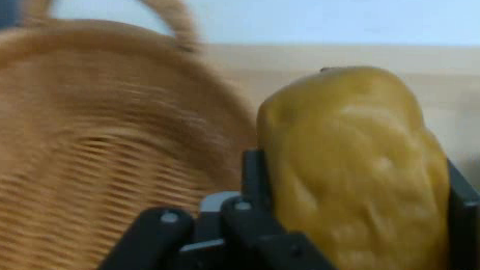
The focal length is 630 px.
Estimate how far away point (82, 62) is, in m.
0.387
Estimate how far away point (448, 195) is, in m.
0.152
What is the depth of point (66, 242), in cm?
37.6
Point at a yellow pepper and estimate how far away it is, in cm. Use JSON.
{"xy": [353, 167], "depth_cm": 14.5}
